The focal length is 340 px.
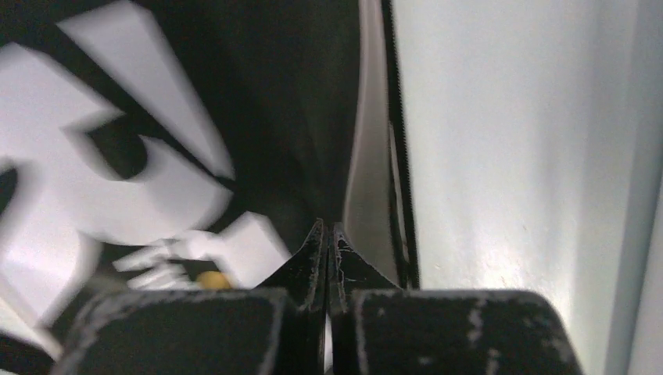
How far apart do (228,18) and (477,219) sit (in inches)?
6.69

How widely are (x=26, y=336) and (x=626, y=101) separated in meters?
0.349

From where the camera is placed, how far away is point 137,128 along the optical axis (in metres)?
0.151

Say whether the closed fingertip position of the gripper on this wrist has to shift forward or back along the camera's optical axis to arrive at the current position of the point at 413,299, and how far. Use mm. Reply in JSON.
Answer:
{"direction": "back", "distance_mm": 116}

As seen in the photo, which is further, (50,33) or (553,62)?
(553,62)

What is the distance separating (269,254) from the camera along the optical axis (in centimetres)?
17.7

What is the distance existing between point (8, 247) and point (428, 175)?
8.12 inches

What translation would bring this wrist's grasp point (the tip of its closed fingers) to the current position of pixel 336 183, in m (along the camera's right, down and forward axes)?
(0.004, -0.020, 0.026)

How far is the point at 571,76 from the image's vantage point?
0.186 m

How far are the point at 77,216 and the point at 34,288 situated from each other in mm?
42

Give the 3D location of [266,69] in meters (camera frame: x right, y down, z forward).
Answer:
(-0.031, -0.055, 0.153)

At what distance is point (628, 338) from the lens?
259 millimetres

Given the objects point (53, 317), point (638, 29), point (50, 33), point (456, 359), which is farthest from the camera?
point (638, 29)

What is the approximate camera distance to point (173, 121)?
15.3cm

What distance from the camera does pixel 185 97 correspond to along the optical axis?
0.496ft

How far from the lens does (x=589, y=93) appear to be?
7.51 inches

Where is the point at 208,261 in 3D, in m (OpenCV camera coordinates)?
(-0.065, 0.037, 0.172)

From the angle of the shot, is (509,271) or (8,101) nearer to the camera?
(8,101)

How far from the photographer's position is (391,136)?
0.174 metres

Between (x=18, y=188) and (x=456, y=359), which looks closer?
(x=456, y=359)

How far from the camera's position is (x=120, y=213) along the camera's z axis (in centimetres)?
15.9

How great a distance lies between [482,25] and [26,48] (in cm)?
20.2

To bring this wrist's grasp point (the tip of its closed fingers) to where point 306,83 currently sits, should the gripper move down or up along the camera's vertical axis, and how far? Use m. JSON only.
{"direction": "up", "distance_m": 0.067}

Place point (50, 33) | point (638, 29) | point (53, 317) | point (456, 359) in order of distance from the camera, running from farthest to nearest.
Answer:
point (638, 29)
point (53, 317)
point (50, 33)
point (456, 359)

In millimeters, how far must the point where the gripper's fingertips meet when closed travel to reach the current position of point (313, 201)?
30

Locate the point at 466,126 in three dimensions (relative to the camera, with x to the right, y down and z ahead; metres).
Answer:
(0.072, -0.033, 0.182)

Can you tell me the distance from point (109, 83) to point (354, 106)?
0.110 m
